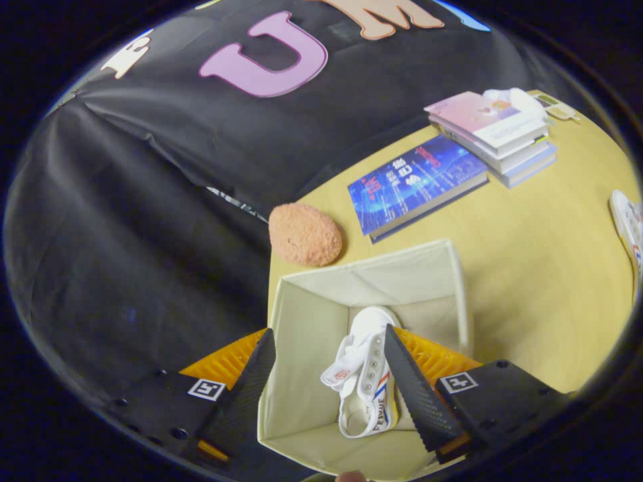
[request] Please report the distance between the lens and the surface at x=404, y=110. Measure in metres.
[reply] 0.520 m
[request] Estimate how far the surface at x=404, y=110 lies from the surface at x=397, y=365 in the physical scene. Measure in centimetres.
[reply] 71.5 cm
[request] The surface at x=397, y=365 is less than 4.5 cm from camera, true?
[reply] no
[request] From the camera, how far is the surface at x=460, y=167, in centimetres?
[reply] 31.6 cm
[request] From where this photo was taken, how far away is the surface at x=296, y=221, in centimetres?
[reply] 44.8 cm
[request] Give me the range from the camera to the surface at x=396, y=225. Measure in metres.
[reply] 0.372 m
